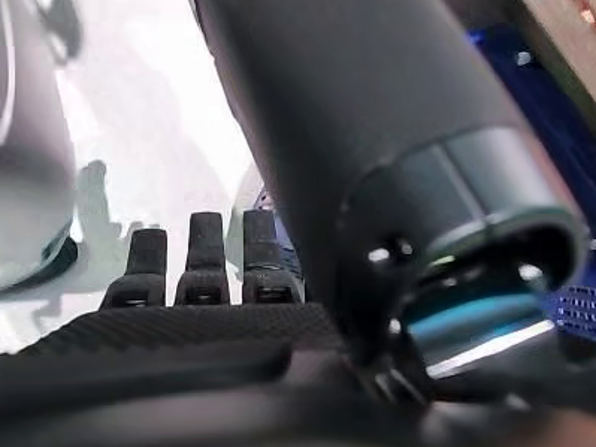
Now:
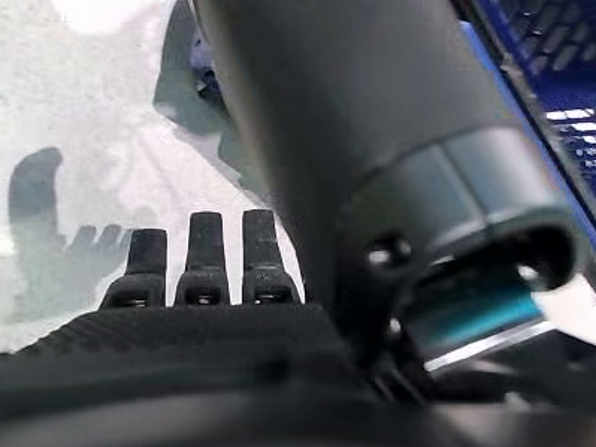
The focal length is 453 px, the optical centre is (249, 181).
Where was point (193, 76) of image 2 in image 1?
hidden
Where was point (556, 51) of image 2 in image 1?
hidden
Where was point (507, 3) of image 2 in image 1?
hidden
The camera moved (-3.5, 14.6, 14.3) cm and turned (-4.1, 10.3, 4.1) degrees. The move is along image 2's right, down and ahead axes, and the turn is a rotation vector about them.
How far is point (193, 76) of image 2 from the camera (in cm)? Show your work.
Match in image 1: hidden, so can't triangulate
Depth ≈ 50.3 cm
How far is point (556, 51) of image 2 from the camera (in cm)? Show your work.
Match in image 1: hidden, so can't triangulate
Depth ≈ 48.4 cm
